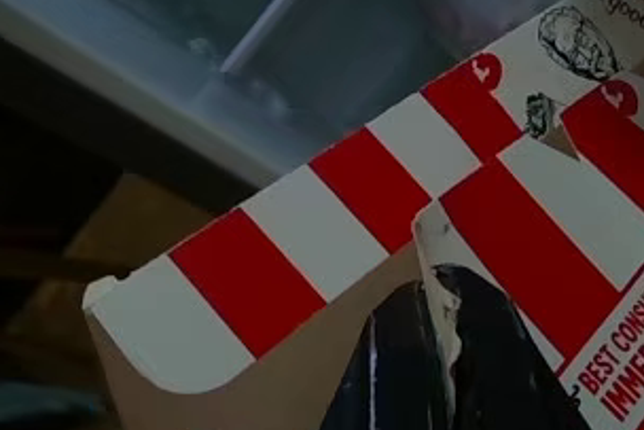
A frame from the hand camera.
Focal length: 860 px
The object referred to as the white strip at (x=159, y=320) is roughly 20 mm long.
For the white strip at (x=159, y=320), the width is 13 mm.
